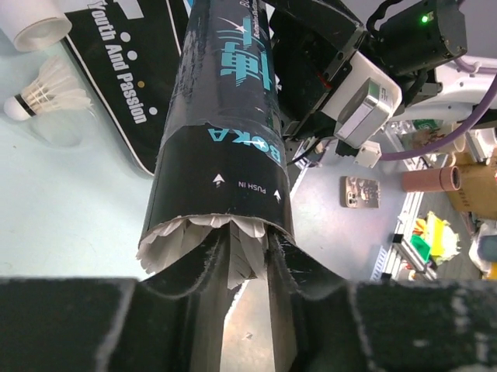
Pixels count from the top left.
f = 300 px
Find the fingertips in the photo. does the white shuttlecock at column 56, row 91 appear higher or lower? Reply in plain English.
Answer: The white shuttlecock at column 56, row 91 is higher in the photo.
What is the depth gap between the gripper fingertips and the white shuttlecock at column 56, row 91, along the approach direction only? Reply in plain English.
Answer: Looking down the gripper's axis, the fingertips are behind the white shuttlecock at column 56, row 91 by 22.0 cm.
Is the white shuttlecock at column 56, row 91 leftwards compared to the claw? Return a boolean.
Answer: True
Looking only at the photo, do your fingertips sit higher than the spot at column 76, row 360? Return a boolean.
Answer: True.
